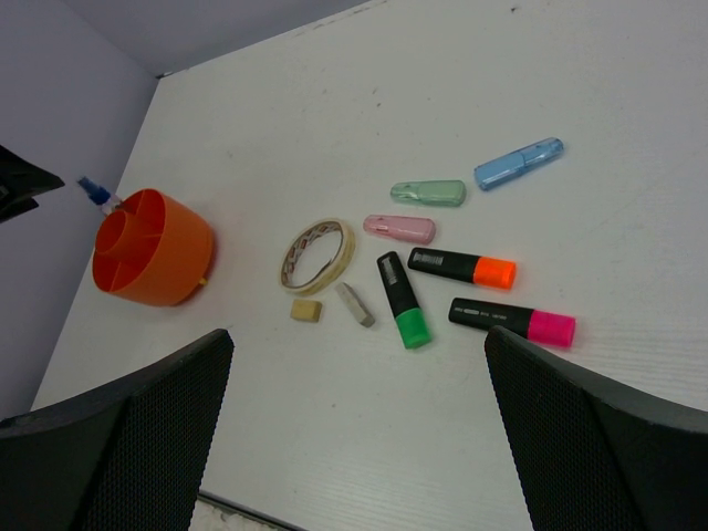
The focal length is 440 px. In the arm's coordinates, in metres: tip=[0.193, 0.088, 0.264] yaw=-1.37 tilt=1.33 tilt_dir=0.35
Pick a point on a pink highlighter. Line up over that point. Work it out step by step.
Pink highlighter: pixel (399, 227)
Going straight down, the gripper lands at: (521, 404)
Offset right in the picture ~ -0.097 m
Offset up in the picture ~ 0.184 m
Picture right, in the arm's axes = (cos(yaw), sin(yaw)) = (cos(-1.37), sin(-1.37)) = (0.199, -0.980)
Picture up, in the arm's axes = (-sin(yaw), cos(yaw)) = (0.980, 0.199)
Move = offset right * picture right + offset up * picture up = -0.097 * (0.199, -0.980) + 0.184 * (0.980, 0.199) = (0.161, 0.132) m
Goal = tip + move = (0.193, 0.088) + (0.161, 0.132) = (0.354, 0.220) m
Length of the move = sqrt(0.161**2 + 0.132**2) = 0.208 m
Lined up already (within 0.02 m)? 0.208 >= 0.02, so no
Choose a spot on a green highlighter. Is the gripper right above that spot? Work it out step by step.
Green highlighter: pixel (409, 318)
Going straight down, the gripper lands at: (521, 404)
Offset right in the picture ~ -0.088 m
Offset up in the picture ~ 0.082 m
Picture right, in the arm's axes = (cos(yaw), sin(yaw)) = (cos(-1.37), sin(-1.37)) = (0.199, -0.980)
Picture up, in the arm's axes = (-sin(yaw), cos(yaw)) = (0.980, 0.199)
Move = offset right * picture right + offset up * picture up = -0.088 * (0.199, -0.980) + 0.082 * (0.980, 0.199) = (0.063, 0.103) m
Goal = tip + move = (0.193, 0.088) + (0.063, 0.103) = (0.256, 0.191) m
Length of the move = sqrt(0.063**2 + 0.103**2) = 0.121 m
Lined up (within 0.02 m)? 0.121 >= 0.02, so no
